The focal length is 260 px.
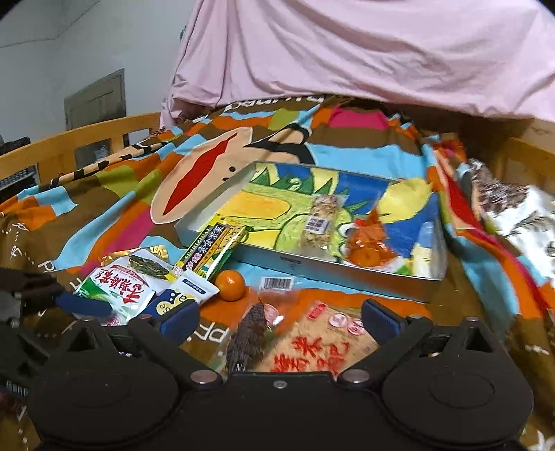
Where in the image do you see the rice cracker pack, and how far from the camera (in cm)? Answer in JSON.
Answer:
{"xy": [312, 343], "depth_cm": 19.0}

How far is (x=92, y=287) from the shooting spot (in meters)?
0.231

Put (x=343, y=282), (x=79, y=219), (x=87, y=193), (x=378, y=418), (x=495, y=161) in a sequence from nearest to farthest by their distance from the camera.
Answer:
1. (x=378, y=418)
2. (x=343, y=282)
3. (x=79, y=219)
4. (x=87, y=193)
5. (x=495, y=161)

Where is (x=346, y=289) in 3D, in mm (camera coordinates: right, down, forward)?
(72, 55, 272)

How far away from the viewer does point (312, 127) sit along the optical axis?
565mm

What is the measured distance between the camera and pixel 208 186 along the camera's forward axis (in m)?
0.476

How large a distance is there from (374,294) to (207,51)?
1.003 metres

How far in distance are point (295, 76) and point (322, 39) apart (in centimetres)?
15.4

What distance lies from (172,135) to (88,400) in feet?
2.664

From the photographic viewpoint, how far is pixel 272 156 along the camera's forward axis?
54.0cm

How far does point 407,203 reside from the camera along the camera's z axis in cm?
40.0

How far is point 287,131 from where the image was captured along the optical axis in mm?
557

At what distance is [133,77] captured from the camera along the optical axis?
44.38 inches

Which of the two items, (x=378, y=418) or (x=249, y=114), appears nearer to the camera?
(x=378, y=418)

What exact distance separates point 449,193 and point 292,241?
28.3 centimetres

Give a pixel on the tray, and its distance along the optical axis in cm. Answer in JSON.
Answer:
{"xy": [347, 274], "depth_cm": 26.6}

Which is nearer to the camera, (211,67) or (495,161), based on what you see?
(495,161)

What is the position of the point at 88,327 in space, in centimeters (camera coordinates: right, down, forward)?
(-6.6, 3.1, 6.8)

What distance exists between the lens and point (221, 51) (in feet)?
2.578
